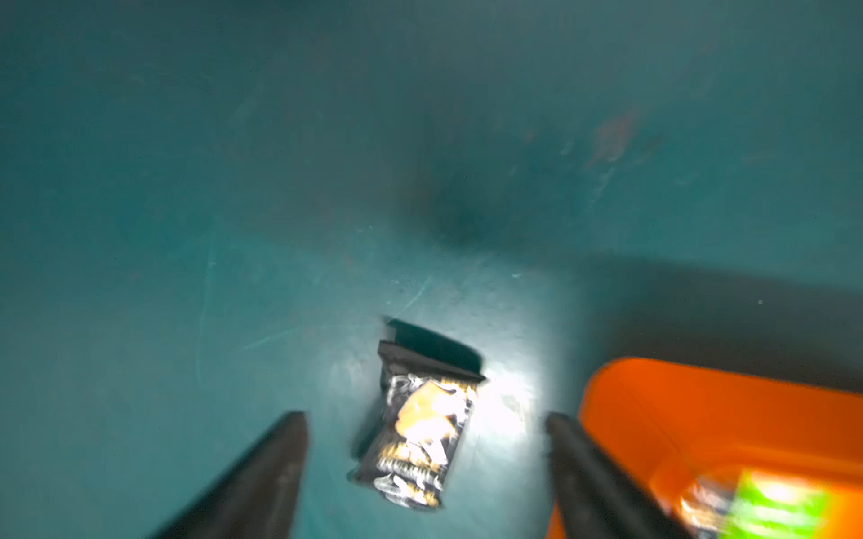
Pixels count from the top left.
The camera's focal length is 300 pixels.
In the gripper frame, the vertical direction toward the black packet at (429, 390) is down.
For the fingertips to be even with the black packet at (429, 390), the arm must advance 4 cm.
